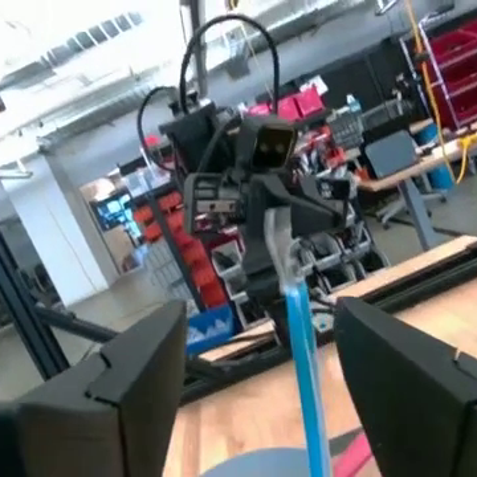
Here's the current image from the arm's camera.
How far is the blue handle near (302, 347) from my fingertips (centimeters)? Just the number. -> 1.6
